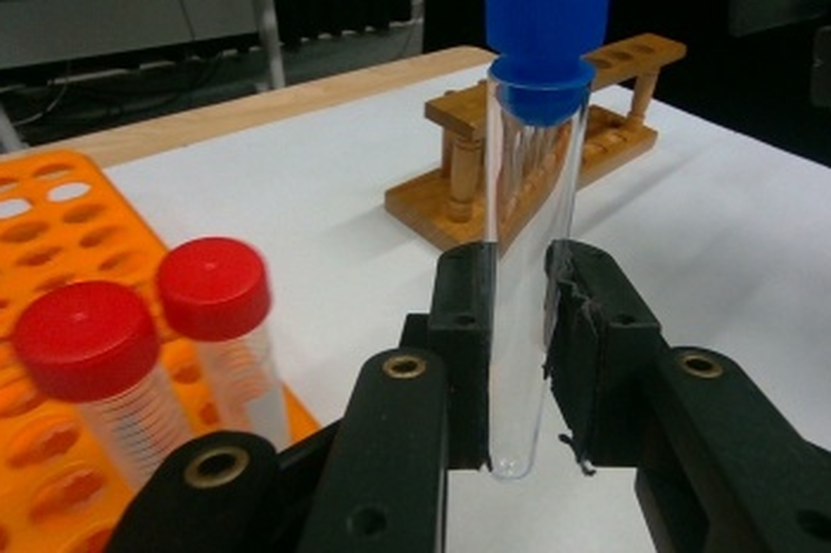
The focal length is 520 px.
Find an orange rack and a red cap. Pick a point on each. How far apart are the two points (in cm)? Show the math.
Orange rack: at (58, 231), depth ≈ 21.8 cm
Red cap: at (86, 333), depth ≈ 8.7 cm
Gap across the image ≈ 11.5 cm
Depth gap = 21.8 - 8.7 = 13.1 cm
Distance = sqrt(gap across the image^2 + depth gap^2) = sqrt(11.5^2 + 13.1^2) = 17.4 cm
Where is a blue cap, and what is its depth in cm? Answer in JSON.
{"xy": [544, 15], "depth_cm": 5.3}
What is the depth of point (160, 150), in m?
0.400
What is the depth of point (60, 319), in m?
0.088
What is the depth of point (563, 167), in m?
0.064
